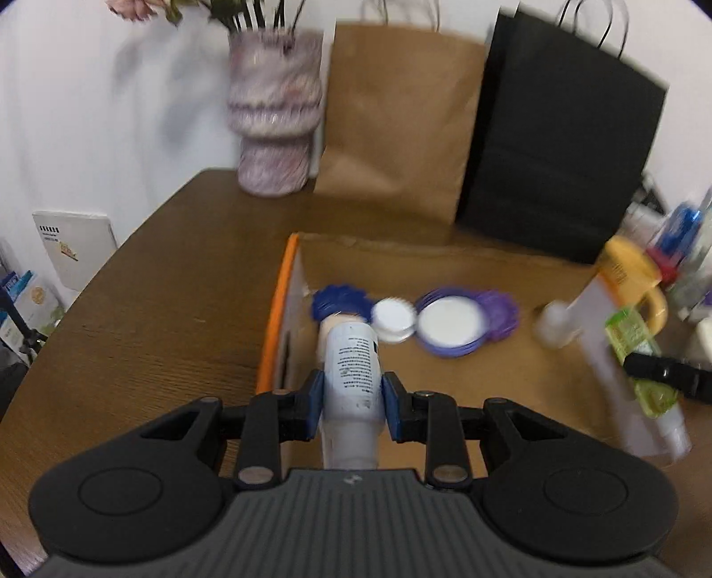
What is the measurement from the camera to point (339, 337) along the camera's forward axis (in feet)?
0.506

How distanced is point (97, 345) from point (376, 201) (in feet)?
1.287

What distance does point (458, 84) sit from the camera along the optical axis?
347mm

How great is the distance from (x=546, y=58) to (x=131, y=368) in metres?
0.540

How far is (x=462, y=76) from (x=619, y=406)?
422 millimetres

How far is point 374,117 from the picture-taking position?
40.0cm

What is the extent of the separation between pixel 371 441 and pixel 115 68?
2.413 feet

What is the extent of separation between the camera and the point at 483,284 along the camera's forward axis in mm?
308

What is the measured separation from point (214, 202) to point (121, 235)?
18.74 inches

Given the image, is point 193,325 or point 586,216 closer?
point 193,325

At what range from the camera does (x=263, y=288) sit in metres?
0.318

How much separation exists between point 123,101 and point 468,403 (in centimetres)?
74.6

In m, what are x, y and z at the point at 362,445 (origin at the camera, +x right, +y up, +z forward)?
(0.003, -0.055, 0.114)

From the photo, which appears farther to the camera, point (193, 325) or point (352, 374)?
point (193, 325)

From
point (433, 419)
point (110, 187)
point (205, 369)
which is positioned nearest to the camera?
point (433, 419)

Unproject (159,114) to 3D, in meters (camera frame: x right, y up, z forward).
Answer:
(-0.363, 0.339, 0.472)

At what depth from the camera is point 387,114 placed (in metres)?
0.391

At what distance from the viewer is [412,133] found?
0.397 metres

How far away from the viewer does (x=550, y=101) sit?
30.1 cm

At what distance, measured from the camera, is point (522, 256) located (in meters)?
0.294

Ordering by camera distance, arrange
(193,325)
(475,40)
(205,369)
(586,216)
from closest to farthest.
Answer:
(205,369) < (193,325) < (475,40) < (586,216)

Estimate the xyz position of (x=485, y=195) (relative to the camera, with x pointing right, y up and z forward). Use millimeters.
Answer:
(173, 134, 402)

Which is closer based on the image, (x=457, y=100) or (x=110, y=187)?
(x=457, y=100)
